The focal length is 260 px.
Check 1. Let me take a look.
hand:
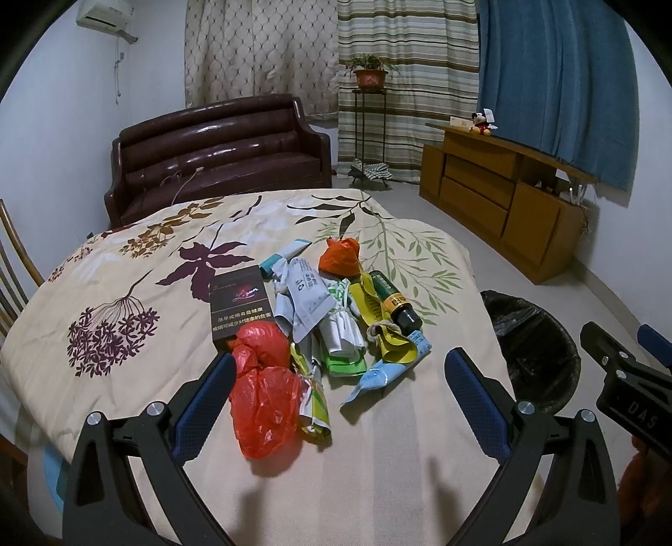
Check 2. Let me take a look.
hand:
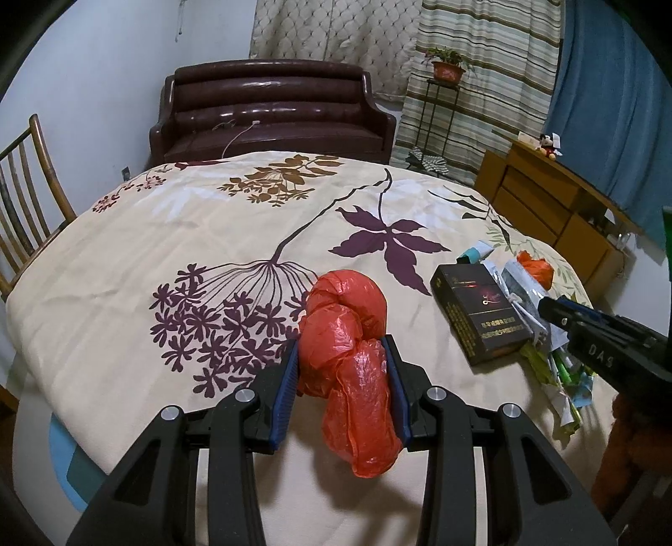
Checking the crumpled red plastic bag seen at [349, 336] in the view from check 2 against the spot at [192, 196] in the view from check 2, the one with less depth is the crumpled red plastic bag seen at [349, 336] in the view from check 2.
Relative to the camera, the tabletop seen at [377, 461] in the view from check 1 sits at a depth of 130 millimeters.
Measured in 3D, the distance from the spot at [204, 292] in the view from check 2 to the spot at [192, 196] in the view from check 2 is 190 millimeters.
